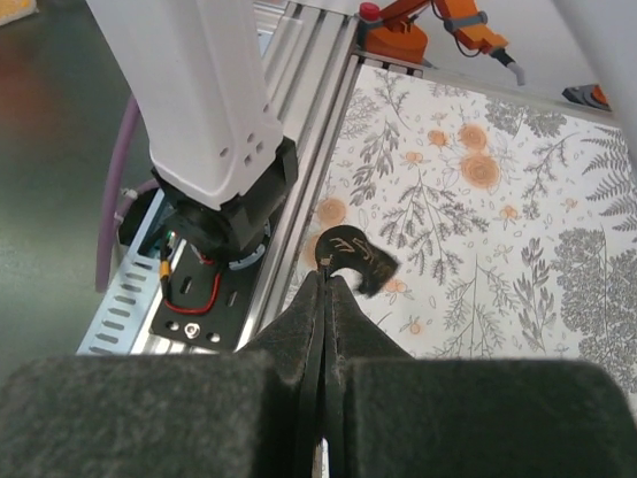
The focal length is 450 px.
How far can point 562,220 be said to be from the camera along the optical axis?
17.10 inches

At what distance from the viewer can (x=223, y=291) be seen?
38.8 cm

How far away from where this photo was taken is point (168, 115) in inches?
8.23

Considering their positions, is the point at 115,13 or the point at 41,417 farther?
the point at 115,13

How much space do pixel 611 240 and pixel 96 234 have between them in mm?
487

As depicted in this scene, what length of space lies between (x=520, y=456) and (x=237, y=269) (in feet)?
1.232

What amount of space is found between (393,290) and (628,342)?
0.210 metres

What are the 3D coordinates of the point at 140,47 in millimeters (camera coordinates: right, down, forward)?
(-69, -75, 175)

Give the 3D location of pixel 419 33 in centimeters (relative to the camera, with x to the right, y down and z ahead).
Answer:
(12.2, -24.8, 53.3)

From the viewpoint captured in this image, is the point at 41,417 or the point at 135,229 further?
the point at 135,229

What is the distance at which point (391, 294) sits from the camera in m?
0.399

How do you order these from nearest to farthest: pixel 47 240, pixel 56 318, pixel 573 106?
pixel 56 318 < pixel 47 240 < pixel 573 106

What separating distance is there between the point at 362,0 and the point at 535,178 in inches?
11.13

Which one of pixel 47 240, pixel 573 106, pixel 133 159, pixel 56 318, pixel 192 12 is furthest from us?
pixel 573 106

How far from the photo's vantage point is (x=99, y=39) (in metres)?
0.513

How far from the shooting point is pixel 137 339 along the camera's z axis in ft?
1.235

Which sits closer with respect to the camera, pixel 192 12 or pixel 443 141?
pixel 192 12

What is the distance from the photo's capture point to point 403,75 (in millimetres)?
505

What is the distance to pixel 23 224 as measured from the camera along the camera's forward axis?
1.375 feet

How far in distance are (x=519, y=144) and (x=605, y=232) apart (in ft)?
0.402

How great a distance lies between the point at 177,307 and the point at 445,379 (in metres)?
0.370

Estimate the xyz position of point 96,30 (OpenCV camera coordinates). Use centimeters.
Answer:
(-25.7, -24.1, 51.9)

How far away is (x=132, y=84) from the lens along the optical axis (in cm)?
20.1
